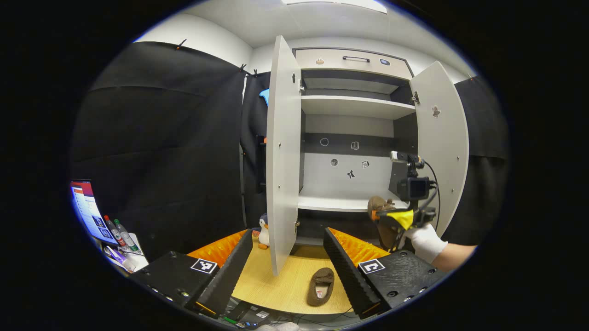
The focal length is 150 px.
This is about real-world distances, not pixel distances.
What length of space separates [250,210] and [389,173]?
1.18 meters

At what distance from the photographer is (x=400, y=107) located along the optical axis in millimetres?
429

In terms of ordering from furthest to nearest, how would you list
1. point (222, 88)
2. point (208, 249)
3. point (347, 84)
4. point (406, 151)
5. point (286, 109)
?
point (222, 88) > point (347, 84) > point (406, 151) > point (286, 109) > point (208, 249)

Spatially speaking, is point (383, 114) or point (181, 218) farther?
point (181, 218)

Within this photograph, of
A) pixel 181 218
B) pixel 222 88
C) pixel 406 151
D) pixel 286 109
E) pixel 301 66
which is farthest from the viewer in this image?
pixel 222 88

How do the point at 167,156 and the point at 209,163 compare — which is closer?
the point at 167,156

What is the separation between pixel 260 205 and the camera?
124.3cm

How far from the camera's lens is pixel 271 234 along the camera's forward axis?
309mm

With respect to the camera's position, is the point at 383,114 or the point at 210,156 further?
the point at 210,156

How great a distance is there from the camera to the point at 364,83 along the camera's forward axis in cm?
54.8

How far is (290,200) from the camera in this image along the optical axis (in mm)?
431

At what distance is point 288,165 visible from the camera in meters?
0.39

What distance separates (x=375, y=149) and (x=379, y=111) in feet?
0.86

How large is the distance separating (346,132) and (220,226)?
46.55 inches

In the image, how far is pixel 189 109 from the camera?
0.65 meters

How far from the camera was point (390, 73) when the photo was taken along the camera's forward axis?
0.38 meters

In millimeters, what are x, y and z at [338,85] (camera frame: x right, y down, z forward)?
(233, -489, 635)

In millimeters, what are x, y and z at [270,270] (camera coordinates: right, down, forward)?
(-100, 501, 479)

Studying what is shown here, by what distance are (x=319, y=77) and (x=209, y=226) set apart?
1.26 m

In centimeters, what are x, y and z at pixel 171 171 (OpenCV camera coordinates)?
(-70.1, 2.6, 62.4)

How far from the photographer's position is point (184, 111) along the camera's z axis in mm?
626

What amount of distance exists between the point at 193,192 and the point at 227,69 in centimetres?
103.9

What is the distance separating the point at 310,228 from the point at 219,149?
822 millimetres
